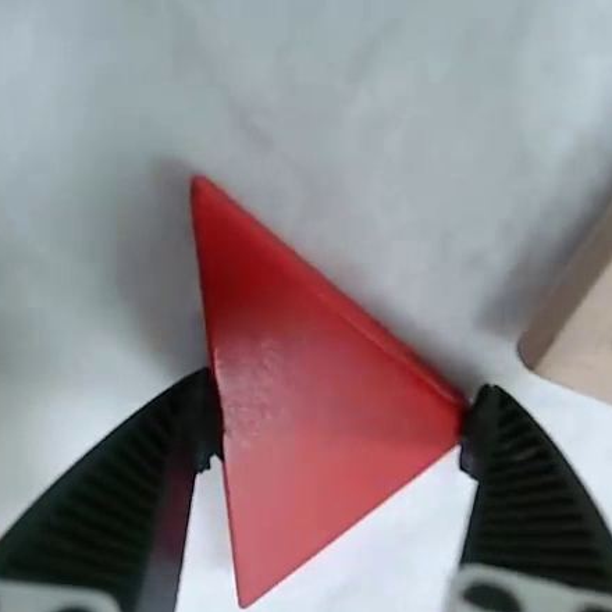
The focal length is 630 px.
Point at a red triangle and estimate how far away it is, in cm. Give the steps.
Pixel: (335, 416)
Endpoints: (220, 392), (429, 367)
Span in the image = sqrt((429 - 220)^2 + (392 - 367)^2) = 210 px
Physical span: about 4.3 cm
Distance from the camera = focal length * physical span / span in the image = 630 * 4.3 / 210 = 12.9 cm
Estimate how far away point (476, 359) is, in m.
0.13
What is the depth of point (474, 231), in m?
0.12
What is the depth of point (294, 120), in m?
0.11
